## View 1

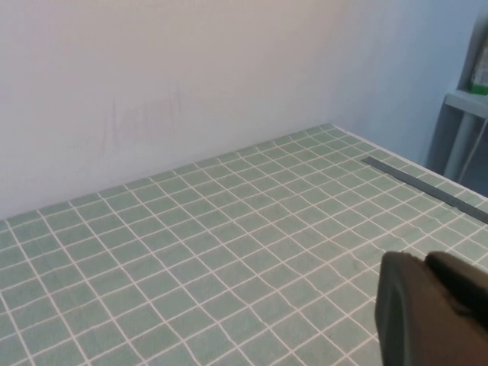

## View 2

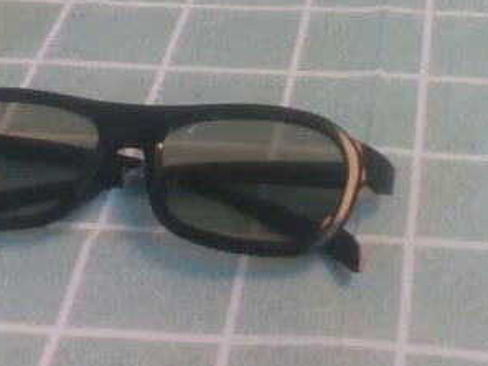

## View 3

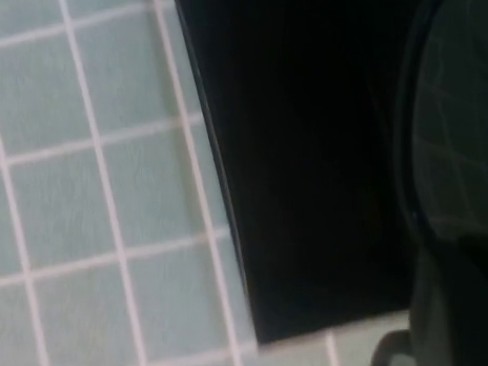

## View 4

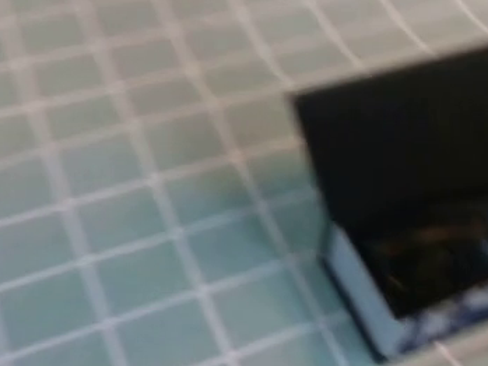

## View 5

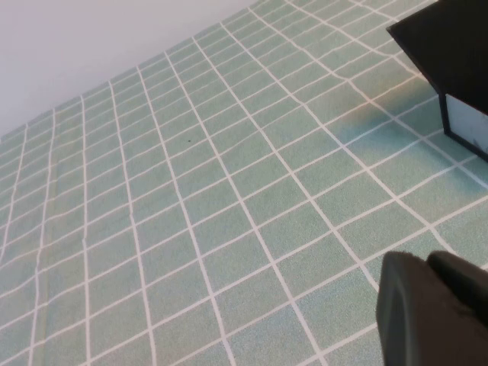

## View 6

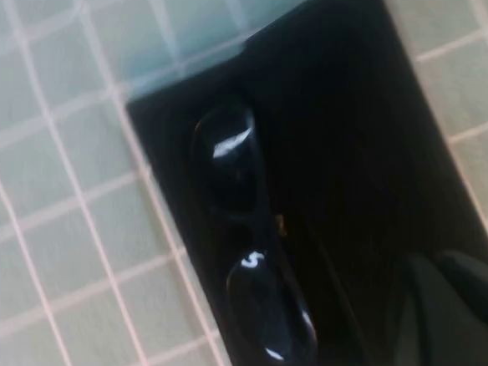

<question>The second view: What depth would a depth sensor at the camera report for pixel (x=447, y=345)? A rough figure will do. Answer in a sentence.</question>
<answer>Its depth is about 279 mm.</answer>
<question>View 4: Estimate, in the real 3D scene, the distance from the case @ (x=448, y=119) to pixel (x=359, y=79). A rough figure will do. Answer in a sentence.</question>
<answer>My estimate is 46 mm.</answer>
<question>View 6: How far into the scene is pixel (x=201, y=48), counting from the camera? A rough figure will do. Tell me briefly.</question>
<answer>316 mm, roughly.</answer>
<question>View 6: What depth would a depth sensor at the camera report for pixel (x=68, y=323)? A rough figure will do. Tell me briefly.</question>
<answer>Close to 300 mm.</answer>
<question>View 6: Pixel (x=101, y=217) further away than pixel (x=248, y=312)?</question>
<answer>yes</answer>
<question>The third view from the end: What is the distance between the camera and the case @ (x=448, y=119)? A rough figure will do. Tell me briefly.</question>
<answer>Estimated at 390 mm.</answer>
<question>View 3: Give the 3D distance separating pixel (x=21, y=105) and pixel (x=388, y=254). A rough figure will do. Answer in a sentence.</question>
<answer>They're about 172 mm apart.</answer>
